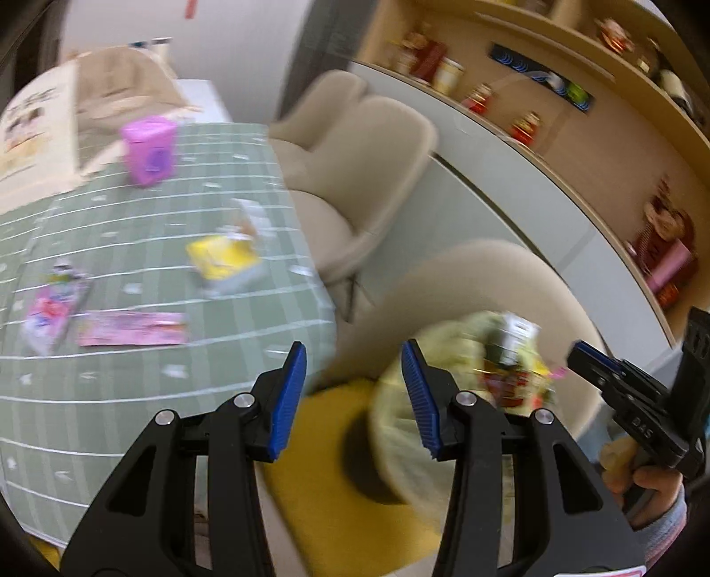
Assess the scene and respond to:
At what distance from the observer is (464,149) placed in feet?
2.438

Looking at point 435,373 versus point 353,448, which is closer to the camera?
point 435,373

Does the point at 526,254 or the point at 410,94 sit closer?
the point at 526,254

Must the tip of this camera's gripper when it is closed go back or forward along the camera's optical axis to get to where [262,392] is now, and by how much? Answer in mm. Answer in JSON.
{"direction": "back", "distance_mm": 49}

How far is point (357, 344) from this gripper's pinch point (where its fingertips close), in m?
0.326

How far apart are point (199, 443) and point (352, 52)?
1537 mm

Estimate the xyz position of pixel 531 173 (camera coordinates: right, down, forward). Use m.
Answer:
(0.497, -0.305, 0.591)

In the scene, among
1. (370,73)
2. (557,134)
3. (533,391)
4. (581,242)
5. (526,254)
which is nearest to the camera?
(533,391)

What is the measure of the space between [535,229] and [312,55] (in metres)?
1.612

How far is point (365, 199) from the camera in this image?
0.866 m

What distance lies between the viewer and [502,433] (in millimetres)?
60

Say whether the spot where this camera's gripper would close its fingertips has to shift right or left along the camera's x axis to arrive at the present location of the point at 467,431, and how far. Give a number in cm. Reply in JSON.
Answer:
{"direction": "right", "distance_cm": 3.2}

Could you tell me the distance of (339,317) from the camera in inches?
47.82

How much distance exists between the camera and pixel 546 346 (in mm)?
307

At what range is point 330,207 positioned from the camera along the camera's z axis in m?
0.995

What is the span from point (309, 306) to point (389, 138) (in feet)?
2.261

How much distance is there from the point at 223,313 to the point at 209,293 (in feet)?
0.093

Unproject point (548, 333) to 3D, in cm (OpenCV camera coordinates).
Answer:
(27.5, 6.9, 30.7)

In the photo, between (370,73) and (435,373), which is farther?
(370,73)

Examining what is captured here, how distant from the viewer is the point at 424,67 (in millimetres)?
967

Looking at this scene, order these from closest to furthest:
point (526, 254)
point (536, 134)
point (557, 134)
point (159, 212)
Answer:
1. point (159, 212)
2. point (526, 254)
3. point (557, 134)
4. point (536, 134)

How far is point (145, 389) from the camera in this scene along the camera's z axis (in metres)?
0.169

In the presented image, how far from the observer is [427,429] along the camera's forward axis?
2.77 inches

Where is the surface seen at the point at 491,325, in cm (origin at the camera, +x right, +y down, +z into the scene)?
(16.5, 5.0, 29.3)

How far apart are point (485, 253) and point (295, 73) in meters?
1.889

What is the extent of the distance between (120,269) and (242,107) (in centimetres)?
201.1

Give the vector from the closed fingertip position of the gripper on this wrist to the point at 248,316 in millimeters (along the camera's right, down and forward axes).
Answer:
(-100, -3, 120)
